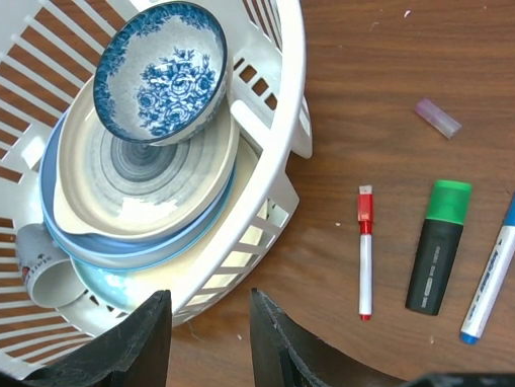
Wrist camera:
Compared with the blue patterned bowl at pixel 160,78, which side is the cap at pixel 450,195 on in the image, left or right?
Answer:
Right
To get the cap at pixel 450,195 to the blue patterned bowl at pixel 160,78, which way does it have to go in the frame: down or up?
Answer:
Up
